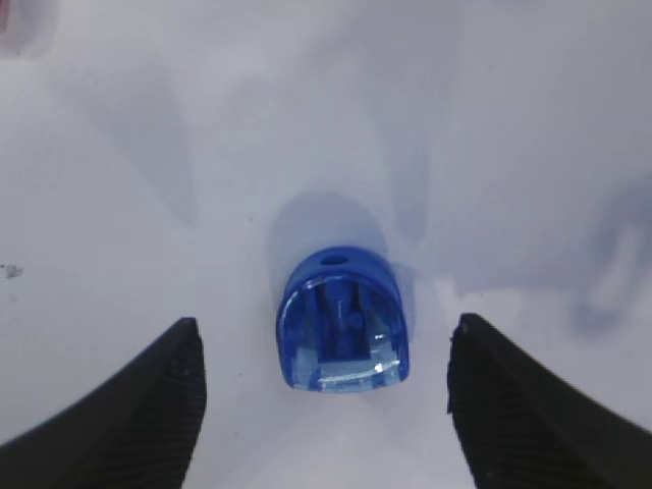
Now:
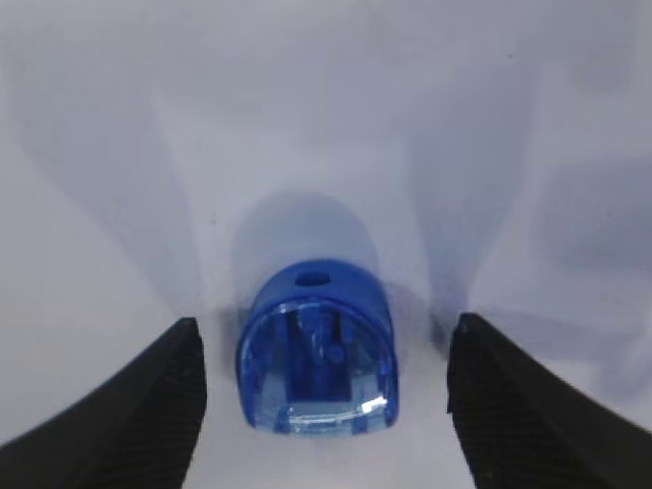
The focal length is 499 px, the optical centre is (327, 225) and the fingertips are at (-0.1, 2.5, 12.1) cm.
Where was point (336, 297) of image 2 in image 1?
[355, 271]
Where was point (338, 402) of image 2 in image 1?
[360, 361]
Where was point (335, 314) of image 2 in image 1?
[354, 284]
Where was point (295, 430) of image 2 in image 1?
[326, 387]
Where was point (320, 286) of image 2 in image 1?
[341, 264]
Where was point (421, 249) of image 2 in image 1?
[422, 234]
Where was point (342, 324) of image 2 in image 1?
[360, 293]
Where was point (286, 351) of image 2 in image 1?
[316, 320]
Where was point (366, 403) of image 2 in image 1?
[382, 363]
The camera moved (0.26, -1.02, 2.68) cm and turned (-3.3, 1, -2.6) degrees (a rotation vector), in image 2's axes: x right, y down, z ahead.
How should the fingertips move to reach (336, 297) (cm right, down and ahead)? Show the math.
Match in image 1: (355, 271)
Lens distortion: small
Without the rotation = (355, 271) rotated by (3.3, -1, 2.6) degrees = (345, 243)
Parallax in y = 243 - 297 = -54 px
Pixels from centre = 243 - 225 = 18 px
Depth = (focal length * move down - pixels from centre * move ahead) / parallax = (499 * (-1.02) - 18 * 2.68) / (-54) = (-508.98 - 48.24) / (-54) = -557.22 / (-54) = 10.3 cm
Right of the camera = (x - centre x) * depth / focal length = (336 - 327) * 10.3 / 499 = 0.2 cm
Down from the camera = (y - centre y) * depth / focal length = (297 - 225) * 10.3 / 499 = 1.5 cm
From the fingertips = (right, down, depth) - fingertips = (0.2, 1.5, 10.3) - (-0.1, 2.5, 12.1) = (0.3, -1.0, -1.8) cm
Between the fingers? maybe
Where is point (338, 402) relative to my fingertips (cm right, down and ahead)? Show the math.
Match in image 1: (360, 361)
Lens distortion: small
Without the rotation = (360, 361) rotated by (3.3, -1, 2.6) degrees = (345, 332)
Parallax in y = 332 - 402 = -70 px
Pixels from centre = 332 - 225 = 107 px
Depth = (focal length * move down - pixels from centre * move ahead) / parallax = (499 * (-1.02) - 107 * 2.68) / (-70) = (-508.98 - 286.76) / (-70) = -795.74 / (-70) = 11.4 cm
Right of the camera = (x - centre x) * depth / focal length = (338 - 327) * 11.4 / 499 = 0.3 cm
Down from the camera = (y - centre y) * depth / focal length = (402 - 225) * 11.4 / 499 = 4.0 cm
From the fingertips = (right, down, depth) - fingertips = (0.3, 4.0, 11.4) - (-0.1, 2.5, 12.1) = (0.4, 1.5, -0.7) cm
Between the fingers? maybe
